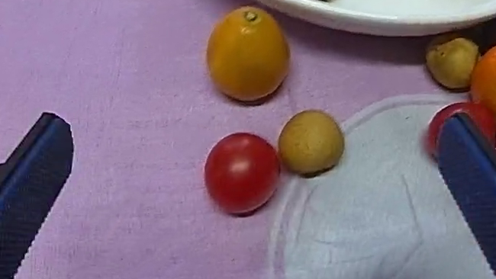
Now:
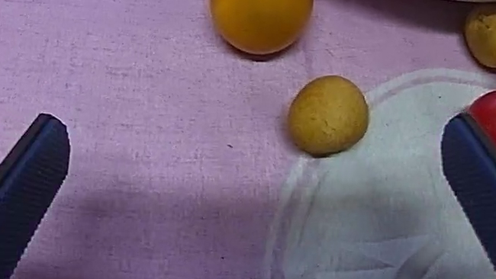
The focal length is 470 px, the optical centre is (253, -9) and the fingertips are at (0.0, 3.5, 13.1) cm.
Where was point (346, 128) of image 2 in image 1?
[325, 149]
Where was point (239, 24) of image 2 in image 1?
[230, 77]
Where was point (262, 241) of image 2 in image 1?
[264, 244]
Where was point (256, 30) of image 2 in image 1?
[244, 80]
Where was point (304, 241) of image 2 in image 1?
[299, 242]
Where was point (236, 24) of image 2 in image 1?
[228, 77]
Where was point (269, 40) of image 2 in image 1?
[257, 87]
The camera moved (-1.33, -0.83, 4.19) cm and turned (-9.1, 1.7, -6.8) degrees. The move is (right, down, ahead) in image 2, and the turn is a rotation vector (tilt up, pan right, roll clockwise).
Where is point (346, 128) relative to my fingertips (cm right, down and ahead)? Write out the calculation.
In image 1: (325, 149)
Lens distortion: small
Corrected for the turn = (325, 149) rotated by (9.1, -1.7, 6.8) degrees = (294, 75)
Parallax in y = 75 - 128 = -53 px
Pixels from centre = 75 - (-9) = 84 px
Depth = (focal length * move down - pixels from centre * move ahead) / parallax = (470 * (-0.83) - 84 * 4.19) / (-53) = (-390.1 - 351.96) / (-53) = -742.06 / (-53) = 14.0 cm
Right of the camera ≈ 2.9 cm
Down from the camera ≈ 4.3 cm
Offset = (right, down, depth) - fingertips = (2.9, 4.3, 14.0) - (0.0, 3.5, 13.1) = (2.9, 0.8, 0.9) cm
Would closing now pinch that exact spot? maybe
